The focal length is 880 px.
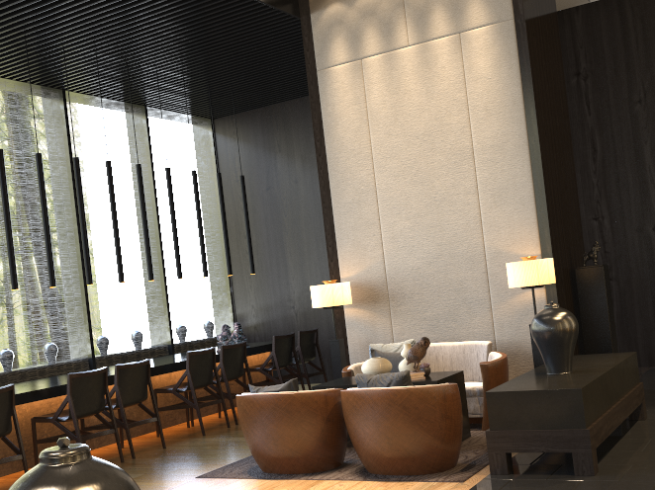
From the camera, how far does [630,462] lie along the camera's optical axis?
5.43 metres

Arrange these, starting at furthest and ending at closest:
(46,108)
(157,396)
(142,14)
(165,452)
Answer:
(46,108) → (157,396) → (142,14) → (165,452)

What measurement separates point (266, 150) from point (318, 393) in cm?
687

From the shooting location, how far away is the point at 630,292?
10.2 metres

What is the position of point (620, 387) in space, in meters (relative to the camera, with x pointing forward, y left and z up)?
(6.24, -2.04, -1.00)

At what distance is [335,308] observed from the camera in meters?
8.49

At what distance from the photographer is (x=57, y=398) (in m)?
7.81

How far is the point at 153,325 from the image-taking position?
11.4m

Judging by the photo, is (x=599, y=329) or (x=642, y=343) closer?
(x=599, y=329)

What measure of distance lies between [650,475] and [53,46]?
21.6 feet

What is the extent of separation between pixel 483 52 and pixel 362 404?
3663 mm

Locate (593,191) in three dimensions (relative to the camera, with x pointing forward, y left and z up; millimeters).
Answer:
(10345, -3030, 608)

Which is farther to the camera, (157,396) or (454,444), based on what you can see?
(157,396)

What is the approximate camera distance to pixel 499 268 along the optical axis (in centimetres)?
777

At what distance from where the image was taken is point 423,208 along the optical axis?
8080 millimetres

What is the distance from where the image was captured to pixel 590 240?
10.4 meters

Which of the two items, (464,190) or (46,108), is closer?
(464,190)

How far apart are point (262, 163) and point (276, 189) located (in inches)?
17.1

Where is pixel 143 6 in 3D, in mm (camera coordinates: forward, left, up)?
(7745, 1621, 2105)

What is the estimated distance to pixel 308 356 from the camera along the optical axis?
10506 millimetres

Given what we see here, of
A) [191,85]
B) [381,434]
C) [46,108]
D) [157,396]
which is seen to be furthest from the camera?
[191,85]

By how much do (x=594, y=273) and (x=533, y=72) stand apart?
182cm

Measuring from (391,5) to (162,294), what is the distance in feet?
16.5
